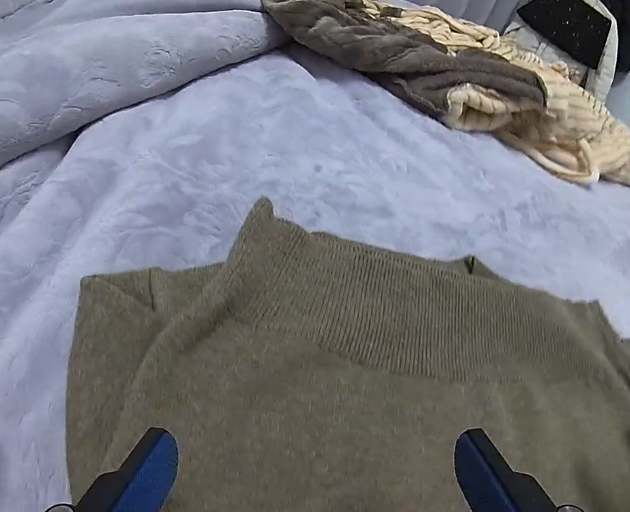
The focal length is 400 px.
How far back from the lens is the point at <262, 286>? About 23.4 centimetres.
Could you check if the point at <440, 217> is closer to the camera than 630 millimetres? Yes.
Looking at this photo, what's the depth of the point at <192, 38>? Roughly 37.6 centimetres from the viewpoint.
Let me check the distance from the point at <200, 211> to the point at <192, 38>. It comes to 24.2 centimetres.
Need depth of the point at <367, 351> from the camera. The camera is 22.7 centimetres from the point at <367, 351>.
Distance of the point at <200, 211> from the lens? The depth is 26.4 centimetres.
